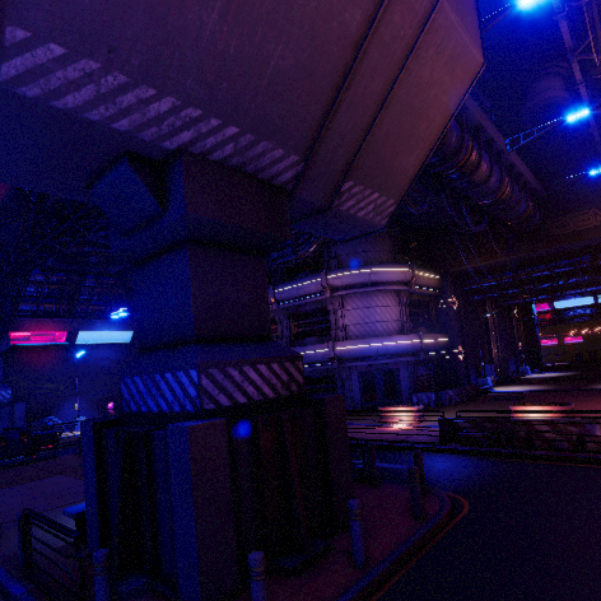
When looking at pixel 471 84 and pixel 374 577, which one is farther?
pixel 471 84

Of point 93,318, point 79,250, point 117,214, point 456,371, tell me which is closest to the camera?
point 117,214

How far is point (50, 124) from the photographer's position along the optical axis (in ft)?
21.2

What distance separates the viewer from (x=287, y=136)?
874 cm

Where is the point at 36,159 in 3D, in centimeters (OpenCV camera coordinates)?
(-456, -240, 736)

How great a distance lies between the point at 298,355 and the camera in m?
8.80

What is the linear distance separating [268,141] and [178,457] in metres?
6.20

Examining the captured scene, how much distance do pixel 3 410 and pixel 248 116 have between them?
27449 mm

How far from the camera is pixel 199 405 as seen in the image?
22.4 ft

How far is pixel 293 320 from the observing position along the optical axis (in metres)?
30.2

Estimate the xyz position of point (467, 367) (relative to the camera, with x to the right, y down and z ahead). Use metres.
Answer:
(13.07, 5.28, 31.22)

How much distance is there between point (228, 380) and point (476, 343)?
105 feet

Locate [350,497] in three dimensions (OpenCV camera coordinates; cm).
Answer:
(109, 426, 845)

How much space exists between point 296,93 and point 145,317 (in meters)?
5.39

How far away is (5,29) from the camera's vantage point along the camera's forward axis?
5.33m

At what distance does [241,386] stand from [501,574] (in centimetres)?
529

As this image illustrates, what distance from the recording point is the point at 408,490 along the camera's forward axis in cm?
990

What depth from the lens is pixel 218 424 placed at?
20.8 feet

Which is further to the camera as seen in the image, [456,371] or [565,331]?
[565,331]

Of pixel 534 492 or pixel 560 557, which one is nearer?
pixel 560 557

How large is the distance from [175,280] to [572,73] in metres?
29.9

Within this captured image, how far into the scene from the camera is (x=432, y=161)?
51.7 ft

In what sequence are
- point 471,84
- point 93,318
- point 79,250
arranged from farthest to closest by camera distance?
1. point 93,318
2. point 79,250
3. point 471,84
